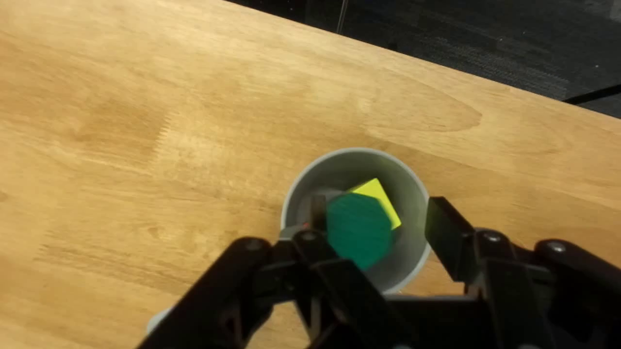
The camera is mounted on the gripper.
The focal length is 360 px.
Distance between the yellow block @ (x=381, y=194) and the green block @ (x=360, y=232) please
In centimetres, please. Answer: 3 cm
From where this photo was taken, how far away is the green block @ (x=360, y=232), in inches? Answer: 8 in
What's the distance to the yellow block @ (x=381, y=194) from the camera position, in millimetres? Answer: 212 mm
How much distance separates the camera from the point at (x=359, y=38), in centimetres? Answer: 108 cm
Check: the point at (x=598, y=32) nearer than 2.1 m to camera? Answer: yes
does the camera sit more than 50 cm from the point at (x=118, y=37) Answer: no
